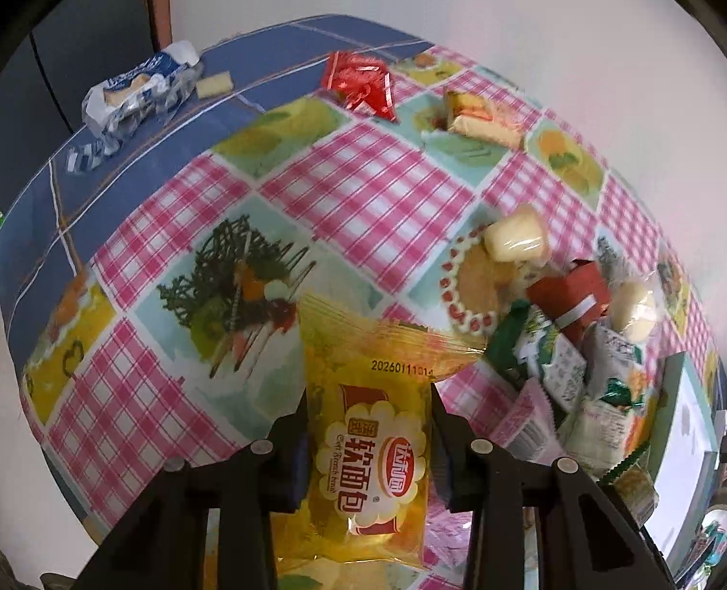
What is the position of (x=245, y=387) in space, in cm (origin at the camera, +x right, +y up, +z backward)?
(-6.4, -5.0, -14.6)

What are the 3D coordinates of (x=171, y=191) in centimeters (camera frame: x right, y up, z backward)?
(-14.7, 8.2, -18.3)

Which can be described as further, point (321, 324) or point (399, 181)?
point (399, 181)

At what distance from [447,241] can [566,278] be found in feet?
0.308

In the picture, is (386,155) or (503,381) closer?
(503,381)

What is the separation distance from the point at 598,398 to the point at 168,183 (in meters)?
0.361

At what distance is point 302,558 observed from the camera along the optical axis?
2.83 inches

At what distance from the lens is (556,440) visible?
0.418 feet

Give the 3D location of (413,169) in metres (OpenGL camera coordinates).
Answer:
(0.040, 0.103, -0.224)

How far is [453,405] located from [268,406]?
4.17 inches

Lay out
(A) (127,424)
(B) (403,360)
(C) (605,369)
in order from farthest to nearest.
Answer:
1. (C) (605,369)
2. (A) (127,424)
3. (B) (403,360)

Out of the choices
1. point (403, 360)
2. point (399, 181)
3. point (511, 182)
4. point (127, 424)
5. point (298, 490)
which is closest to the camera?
point (298, 490)

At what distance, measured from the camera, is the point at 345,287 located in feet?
0.579

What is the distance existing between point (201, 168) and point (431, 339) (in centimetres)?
21.1

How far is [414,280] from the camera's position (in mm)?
186

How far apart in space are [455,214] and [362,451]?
0.186 meters

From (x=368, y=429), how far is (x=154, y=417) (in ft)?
0.440

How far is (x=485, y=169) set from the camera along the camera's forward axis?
9.53 inches

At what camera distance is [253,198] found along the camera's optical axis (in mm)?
190

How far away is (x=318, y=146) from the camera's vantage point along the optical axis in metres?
0.218

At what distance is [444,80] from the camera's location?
0.306 metres

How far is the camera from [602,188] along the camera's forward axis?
0.904 feet

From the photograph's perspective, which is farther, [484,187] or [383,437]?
[484,187]
